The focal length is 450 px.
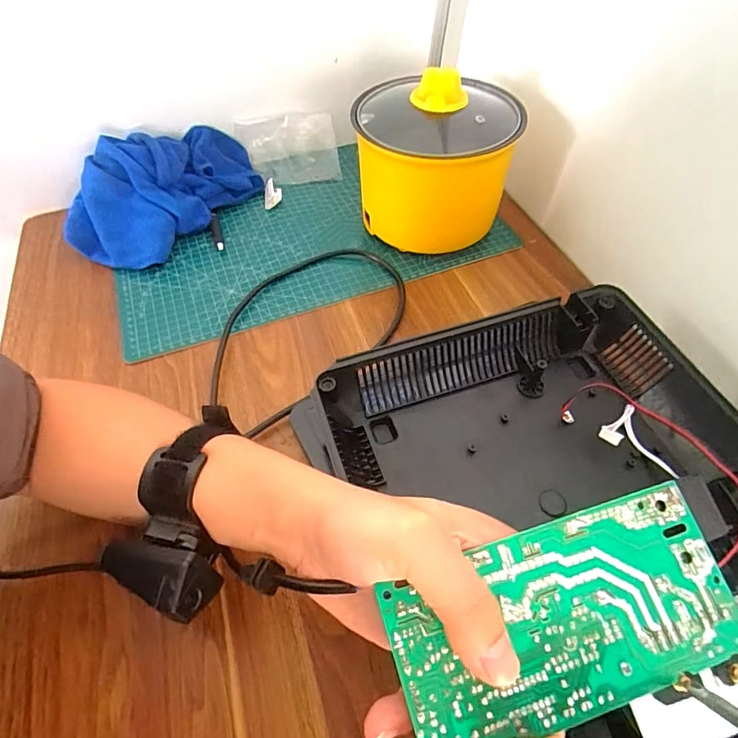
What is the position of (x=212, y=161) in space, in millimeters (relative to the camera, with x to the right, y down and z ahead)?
(-203, -269, 584)

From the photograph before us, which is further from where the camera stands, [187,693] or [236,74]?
[236,74]

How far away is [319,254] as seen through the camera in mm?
532

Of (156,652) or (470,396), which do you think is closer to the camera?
(156,652)

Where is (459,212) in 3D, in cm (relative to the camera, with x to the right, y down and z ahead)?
(9.4, -16.1, 46.7)

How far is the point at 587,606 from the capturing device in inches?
7.47

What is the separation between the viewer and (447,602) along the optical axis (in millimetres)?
172

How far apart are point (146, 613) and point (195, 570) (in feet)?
0.34

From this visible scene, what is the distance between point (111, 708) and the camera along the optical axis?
10.79 inches

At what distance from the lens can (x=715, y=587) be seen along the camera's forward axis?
0.642ft

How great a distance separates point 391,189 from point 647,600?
398mm

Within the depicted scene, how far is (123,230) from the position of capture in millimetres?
522

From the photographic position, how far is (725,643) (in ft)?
0.62

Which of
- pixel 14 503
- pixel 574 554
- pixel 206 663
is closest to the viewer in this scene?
pixel 574 554

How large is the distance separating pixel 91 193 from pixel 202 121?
190 mm

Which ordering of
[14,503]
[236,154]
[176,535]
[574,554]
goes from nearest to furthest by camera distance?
1. [574,554]
2. [176,535]
3. [14,503]
4. [236,154]

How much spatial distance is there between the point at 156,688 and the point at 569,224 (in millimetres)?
585

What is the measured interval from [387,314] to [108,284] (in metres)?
0.32

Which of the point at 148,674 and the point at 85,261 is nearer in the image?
the point at 148,674

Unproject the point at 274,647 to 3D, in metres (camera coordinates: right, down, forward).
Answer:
(-0.062, 0.181, 0.293)

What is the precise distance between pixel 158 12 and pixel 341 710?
53.4cm

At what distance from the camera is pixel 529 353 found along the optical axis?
393 millimetres

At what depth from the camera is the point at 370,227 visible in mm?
531
